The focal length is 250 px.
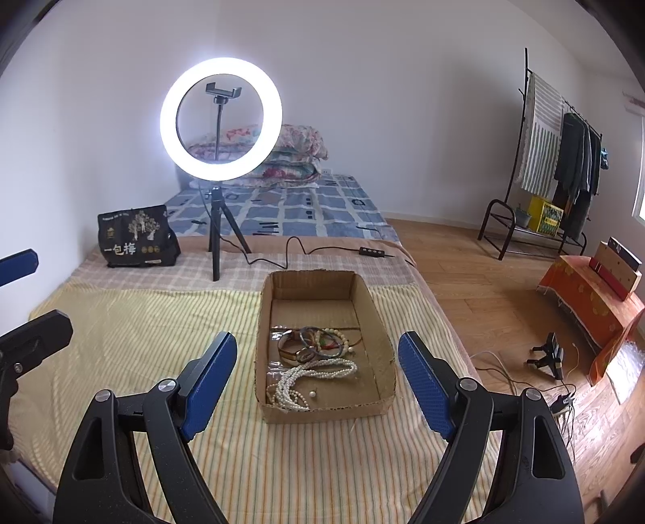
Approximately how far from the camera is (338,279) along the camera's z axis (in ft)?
1.512

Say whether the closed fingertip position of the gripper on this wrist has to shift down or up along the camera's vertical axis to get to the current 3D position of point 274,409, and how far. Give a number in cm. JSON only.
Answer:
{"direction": "down", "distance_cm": 11.6}

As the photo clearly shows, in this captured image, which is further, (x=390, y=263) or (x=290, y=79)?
(x=290, y=79)

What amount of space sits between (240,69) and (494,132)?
6.707 ft

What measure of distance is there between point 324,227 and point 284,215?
17.4cm

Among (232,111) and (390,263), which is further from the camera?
(232,111)

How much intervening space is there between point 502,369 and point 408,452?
2.464 feet

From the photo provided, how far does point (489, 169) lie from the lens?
5.182ft

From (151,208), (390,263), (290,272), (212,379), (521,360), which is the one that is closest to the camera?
(212,379)

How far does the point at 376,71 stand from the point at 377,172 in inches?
29.59

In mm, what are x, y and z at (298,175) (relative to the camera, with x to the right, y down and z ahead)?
(-96, -468, 1195)

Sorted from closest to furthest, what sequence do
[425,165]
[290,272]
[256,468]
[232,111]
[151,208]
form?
[256,468]
[290,272]
[151,208]
[232,111]
[425,165]

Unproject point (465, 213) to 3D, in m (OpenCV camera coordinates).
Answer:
(1.265, -0.466, 1.813)

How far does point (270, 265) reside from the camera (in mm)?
575

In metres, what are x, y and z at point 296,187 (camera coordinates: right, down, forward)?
(-0.106, -0.415, 1.226)

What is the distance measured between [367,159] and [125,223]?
1545mm

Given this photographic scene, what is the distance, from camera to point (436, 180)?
5.509 feet

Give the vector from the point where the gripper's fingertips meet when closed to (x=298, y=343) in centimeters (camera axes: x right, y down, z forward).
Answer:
(-3.1, 8.3, 25.3)

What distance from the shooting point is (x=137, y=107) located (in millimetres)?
622

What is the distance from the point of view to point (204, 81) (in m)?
0.334

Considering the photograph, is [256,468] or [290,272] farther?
[290,272]

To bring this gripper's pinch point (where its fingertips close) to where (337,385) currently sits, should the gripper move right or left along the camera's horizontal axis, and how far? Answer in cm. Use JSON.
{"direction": "right", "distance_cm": 2.6}

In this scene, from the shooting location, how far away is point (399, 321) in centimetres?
43.5

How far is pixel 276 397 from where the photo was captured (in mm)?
290

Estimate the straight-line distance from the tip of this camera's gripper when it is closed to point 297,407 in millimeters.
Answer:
193

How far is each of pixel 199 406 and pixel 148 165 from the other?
44.55 inches

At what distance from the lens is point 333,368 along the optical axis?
345mm
